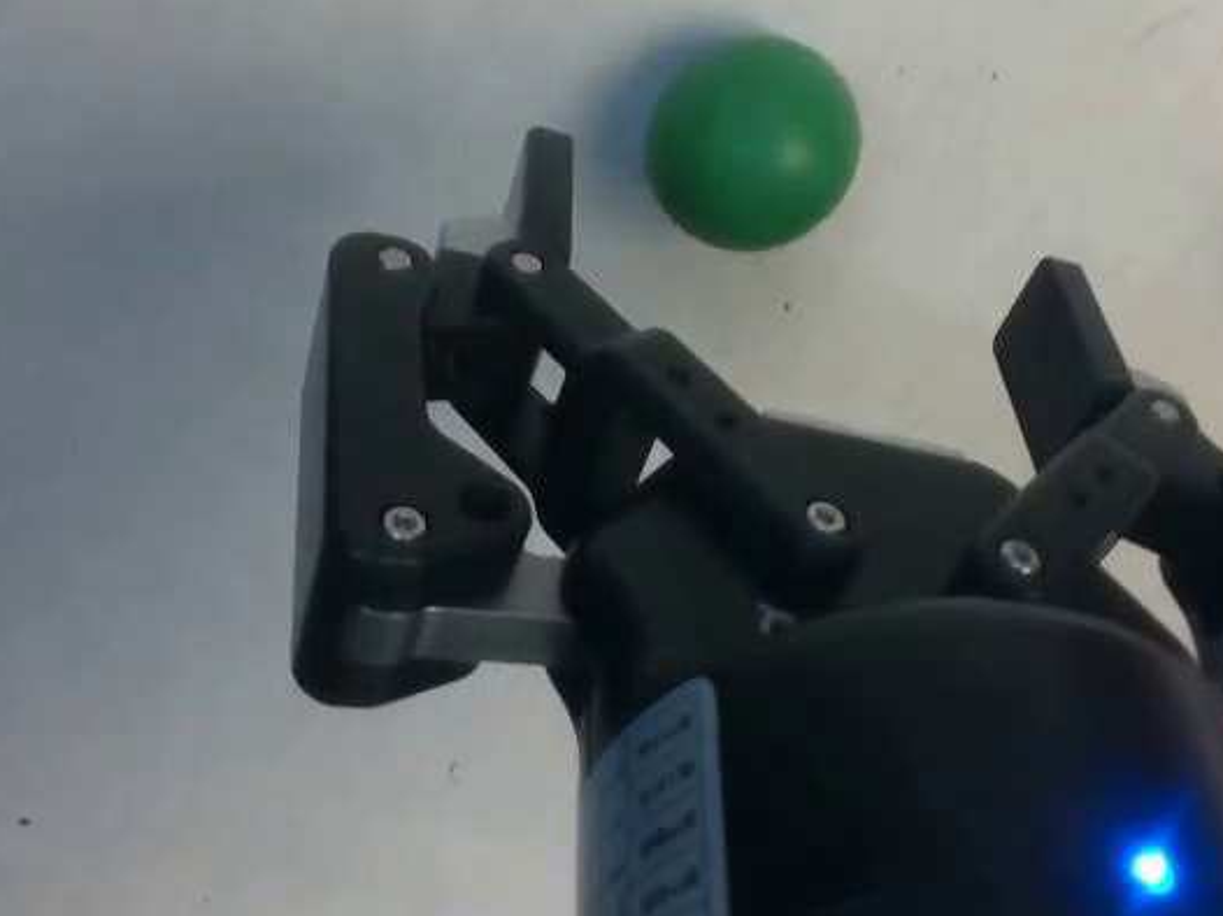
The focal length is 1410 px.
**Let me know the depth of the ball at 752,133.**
About 275 mm

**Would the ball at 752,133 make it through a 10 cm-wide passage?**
Yes

